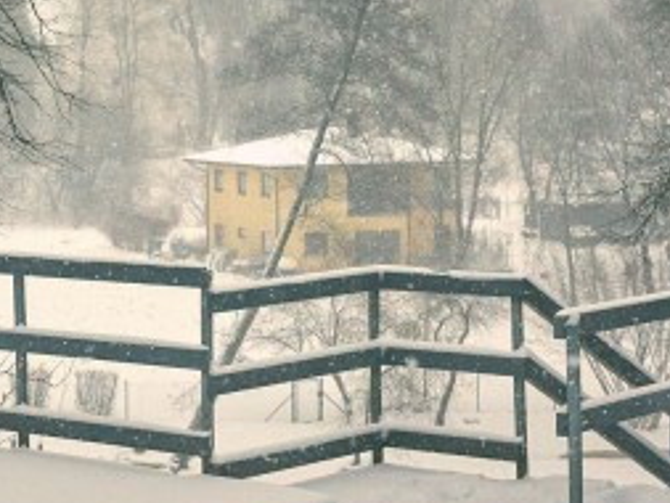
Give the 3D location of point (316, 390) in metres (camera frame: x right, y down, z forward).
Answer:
(-0.50, 3.62, 44.59)

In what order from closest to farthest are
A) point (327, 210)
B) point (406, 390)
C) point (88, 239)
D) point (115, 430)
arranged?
1. point (115, 430)
2. point (406, 390)
3. point (327, 210)
4. point (88, 239)

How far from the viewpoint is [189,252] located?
58.5 metres

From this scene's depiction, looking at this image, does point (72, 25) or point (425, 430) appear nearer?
point (425, 430)

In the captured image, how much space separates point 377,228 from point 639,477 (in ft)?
70.5

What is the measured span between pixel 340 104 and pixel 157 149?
2667 centimetres

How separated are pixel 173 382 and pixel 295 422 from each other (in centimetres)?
508

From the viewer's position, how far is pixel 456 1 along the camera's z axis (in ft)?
183

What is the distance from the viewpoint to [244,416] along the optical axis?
41.3 metres

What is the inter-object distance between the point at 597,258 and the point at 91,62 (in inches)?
1112

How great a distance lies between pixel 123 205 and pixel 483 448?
174 feet

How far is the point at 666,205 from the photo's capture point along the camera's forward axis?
18.1 metres

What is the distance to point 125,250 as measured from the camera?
5918cm

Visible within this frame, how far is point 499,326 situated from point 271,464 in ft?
125

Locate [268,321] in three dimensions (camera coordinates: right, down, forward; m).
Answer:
(-1.67, 1.76, 42.69)

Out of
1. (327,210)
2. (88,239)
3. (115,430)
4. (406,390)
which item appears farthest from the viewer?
(88,239)

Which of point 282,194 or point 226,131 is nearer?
point 282,194

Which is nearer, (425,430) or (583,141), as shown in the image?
(425,430)

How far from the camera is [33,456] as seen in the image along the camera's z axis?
924cm

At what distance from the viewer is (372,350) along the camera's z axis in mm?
9438

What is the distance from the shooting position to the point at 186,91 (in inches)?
2661

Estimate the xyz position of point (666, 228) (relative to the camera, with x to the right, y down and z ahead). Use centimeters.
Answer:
(682, -48, 3563)

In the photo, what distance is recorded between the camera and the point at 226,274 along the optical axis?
5467 centimetres
